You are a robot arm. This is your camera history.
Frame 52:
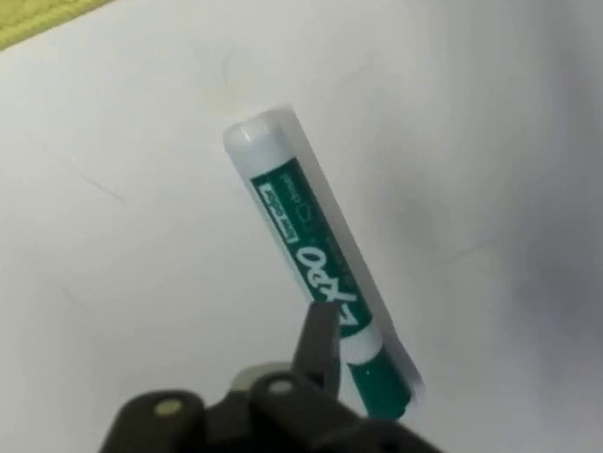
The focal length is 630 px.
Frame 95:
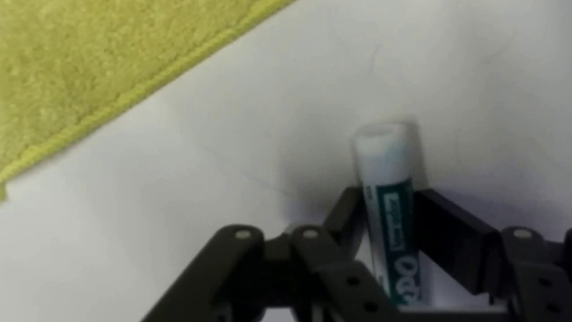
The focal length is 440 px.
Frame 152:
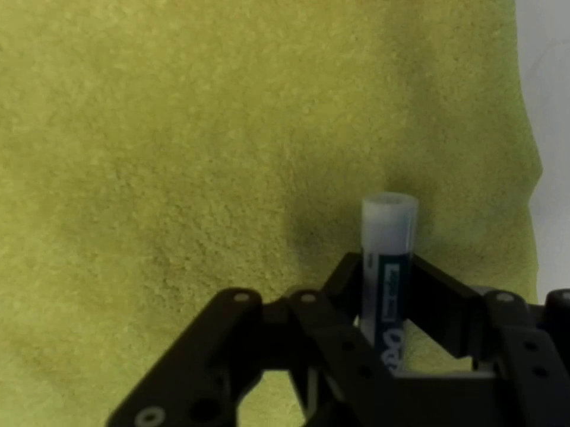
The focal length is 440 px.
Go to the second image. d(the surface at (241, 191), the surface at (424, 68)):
8.3cm.
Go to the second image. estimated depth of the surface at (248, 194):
17.2cm.
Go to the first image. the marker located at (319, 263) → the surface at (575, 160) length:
10.2cm.
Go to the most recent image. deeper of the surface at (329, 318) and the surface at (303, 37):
The surface at (303, 37).
